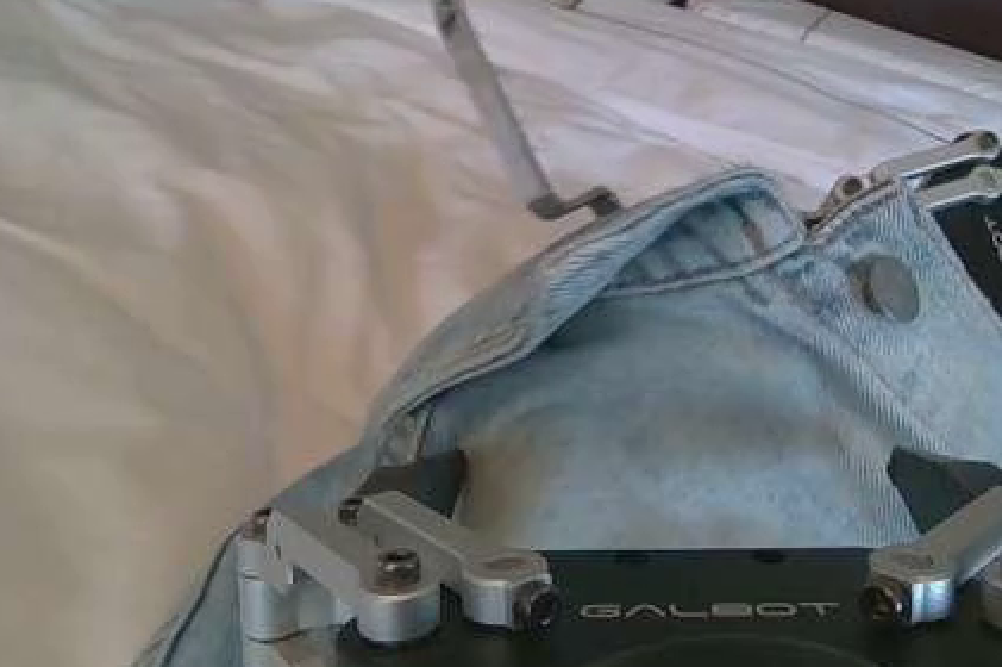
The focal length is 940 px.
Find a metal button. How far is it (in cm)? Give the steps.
Position in the image: (893, 298)
Opposite edges: (880, 259), (900, 320)
Apparent size = sqrt((900 - 880)^2 + (320 - 259)^2) = 64 px
Actual size ≈ 1.8 cm
Distance = focal length * actual size / apparent size = 940 * 1.8 / 64 = 26.4 cm
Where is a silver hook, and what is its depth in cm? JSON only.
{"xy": [527, 179], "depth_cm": 72.3}
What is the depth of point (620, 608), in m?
0.14
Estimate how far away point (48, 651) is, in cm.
25.6
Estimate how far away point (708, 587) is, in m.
0.14
